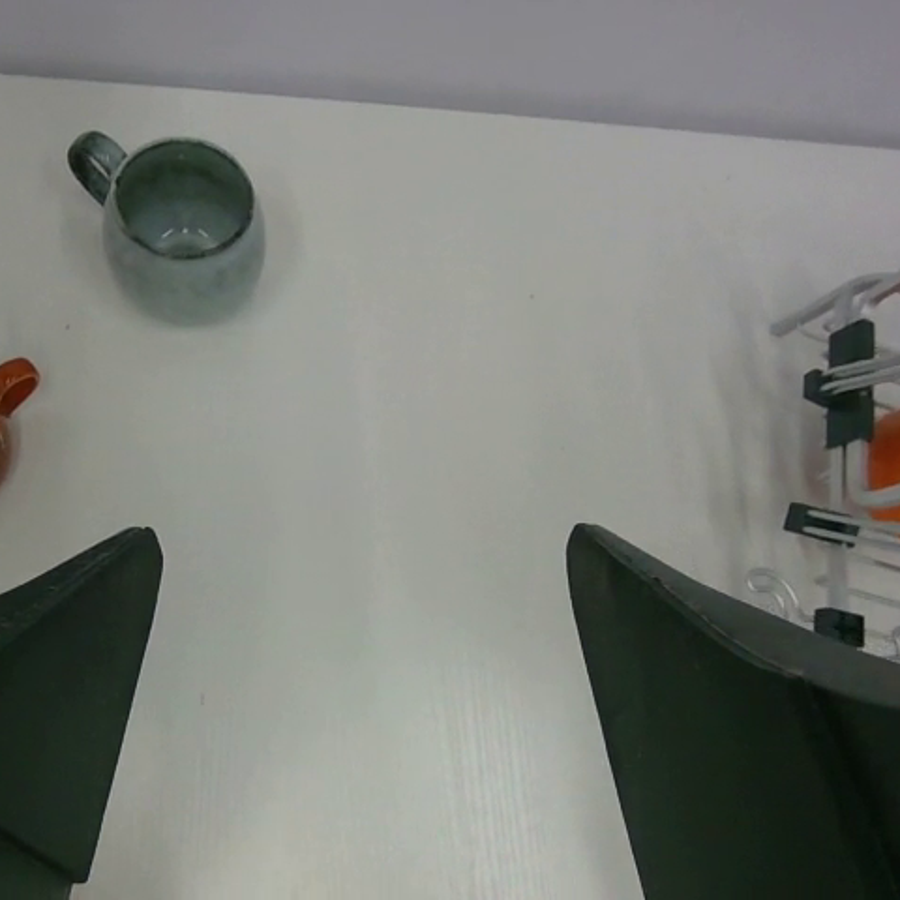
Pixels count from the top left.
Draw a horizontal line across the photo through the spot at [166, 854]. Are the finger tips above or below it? above
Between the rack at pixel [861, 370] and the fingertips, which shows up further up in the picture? the rack at pixel [861, 370]
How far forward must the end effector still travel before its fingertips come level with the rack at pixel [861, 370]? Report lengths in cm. 25.6 cm
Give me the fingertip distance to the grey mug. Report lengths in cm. 38.1 cm
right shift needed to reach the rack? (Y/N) Y
